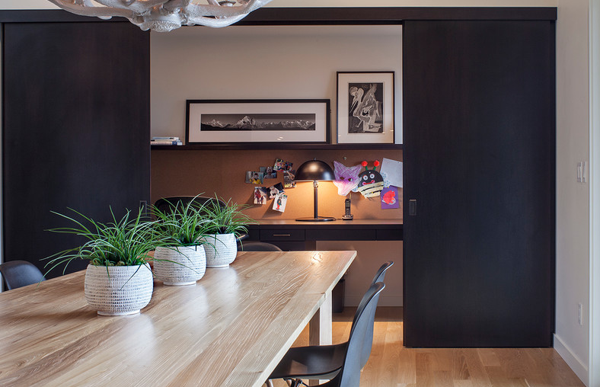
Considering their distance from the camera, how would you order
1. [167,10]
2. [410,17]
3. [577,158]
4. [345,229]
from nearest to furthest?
[167,10]
[577,158]
[410,17]
[345,229]

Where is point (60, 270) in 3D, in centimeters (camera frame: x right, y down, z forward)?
(-169, 54, 382)

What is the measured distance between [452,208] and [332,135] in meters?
1.71

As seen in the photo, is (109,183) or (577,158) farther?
(109,183)

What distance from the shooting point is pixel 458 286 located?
139 inches

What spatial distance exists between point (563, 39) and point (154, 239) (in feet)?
9.42

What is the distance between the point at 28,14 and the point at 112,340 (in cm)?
329

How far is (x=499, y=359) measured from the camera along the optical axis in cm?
328

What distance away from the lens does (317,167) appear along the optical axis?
4.64 meters

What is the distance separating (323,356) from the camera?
2.03 metres

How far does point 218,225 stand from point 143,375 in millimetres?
1219

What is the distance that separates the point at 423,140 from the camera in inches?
139

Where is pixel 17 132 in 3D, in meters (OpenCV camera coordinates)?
(-1.96, -0.43, 3.77)

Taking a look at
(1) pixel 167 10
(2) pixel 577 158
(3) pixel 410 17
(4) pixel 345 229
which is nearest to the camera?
(1) pixel 167 10

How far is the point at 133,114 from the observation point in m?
3.70

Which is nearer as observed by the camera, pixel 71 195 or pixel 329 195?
pixel 71 195

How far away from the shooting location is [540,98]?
11.4ft

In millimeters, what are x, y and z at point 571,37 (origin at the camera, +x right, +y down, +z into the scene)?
(1659, -952, 3132)

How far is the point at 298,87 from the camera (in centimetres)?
500

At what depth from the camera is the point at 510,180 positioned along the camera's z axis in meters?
3.47

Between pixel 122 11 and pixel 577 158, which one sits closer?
pixel 122 11

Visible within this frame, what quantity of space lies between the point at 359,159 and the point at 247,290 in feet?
10.9

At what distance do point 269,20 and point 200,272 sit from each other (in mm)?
2280
